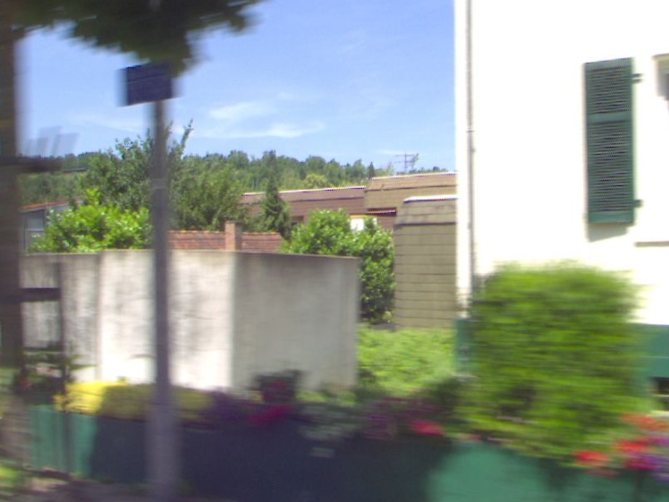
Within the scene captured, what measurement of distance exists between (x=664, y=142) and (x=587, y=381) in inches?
219

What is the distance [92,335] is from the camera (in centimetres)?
901

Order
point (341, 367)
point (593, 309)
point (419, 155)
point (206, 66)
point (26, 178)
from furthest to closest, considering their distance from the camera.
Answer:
1. point (419, 155)
2. point (341, 367)
3. point (593, 309)
4. point (206, 66)
5. point (26, 178)

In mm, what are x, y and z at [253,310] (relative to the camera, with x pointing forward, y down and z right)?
(8484, 550, -781)

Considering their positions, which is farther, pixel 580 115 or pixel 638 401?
pixel 580 115

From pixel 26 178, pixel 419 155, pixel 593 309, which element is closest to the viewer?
pixel 26 178

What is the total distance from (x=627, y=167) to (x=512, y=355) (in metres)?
5.26

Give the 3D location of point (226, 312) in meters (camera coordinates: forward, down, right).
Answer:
(8.21, 0.56, -1.01)

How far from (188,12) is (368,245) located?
115 ft

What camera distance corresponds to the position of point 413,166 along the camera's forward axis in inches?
2314

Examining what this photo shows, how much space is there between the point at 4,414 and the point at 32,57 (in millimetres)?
3354

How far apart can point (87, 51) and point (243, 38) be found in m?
0.60

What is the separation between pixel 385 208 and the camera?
173 feet

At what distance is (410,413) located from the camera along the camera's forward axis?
310 inches

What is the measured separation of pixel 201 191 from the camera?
1796 inches

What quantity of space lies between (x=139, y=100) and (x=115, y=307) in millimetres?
4631

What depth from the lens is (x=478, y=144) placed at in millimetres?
9477

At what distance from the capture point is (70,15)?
11.1ft

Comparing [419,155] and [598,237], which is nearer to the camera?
[598,237]

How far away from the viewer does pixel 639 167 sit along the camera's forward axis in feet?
28.1

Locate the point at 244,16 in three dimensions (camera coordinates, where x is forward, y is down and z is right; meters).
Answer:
(3.44, -0.88, -0.35)

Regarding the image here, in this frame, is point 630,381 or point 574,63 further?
point 574,63

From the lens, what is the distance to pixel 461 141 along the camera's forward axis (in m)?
9.58
